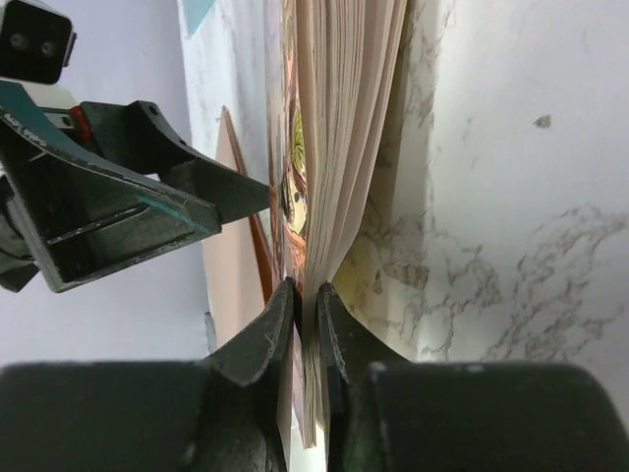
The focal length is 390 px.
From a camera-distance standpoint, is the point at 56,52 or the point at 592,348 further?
the point at 56,52

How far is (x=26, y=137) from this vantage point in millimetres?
168

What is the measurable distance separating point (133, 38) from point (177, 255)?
0.324m

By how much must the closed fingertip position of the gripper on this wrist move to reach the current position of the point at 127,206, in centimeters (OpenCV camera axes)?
(-8.6, -3.5, 3.3)

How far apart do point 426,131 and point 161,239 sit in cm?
12.9

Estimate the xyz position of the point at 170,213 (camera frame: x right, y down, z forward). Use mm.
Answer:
(-66, -11, 179)

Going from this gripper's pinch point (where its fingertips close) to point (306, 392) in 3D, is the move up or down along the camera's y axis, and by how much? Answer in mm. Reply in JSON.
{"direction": "down", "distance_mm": 30}

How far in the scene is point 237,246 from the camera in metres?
0.344

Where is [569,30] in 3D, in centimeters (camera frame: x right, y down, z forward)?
(5.4, -4.3, 7.9)

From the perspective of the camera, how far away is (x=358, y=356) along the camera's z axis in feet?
0.260

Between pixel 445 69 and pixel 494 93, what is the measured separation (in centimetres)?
2.0

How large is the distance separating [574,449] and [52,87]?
0.290 m

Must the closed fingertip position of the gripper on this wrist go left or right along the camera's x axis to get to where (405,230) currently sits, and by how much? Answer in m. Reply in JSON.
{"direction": "right", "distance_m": 0.035}

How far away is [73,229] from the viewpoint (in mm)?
187

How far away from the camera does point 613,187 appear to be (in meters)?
0.076

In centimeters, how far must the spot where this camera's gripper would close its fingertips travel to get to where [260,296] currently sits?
14.0

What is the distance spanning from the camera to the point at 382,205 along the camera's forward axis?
5.89 inches

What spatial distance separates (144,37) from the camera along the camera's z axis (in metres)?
0.520

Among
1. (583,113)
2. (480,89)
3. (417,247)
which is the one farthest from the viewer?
(417,247)

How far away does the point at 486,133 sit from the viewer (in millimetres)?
102

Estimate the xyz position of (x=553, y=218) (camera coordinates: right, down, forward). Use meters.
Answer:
(0.056, -0.004, 0.089)

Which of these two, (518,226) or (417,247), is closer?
(518,226)

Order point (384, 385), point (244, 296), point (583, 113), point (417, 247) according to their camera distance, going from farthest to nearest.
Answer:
point (244, 296)
point (417, 247)
point (583, 113)
point (384, 385)

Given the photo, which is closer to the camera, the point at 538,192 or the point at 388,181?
the point at 538,192

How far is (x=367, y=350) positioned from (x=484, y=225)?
5.2 centimetres

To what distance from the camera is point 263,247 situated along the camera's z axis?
0.946 feet

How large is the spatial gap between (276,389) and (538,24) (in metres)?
0.097
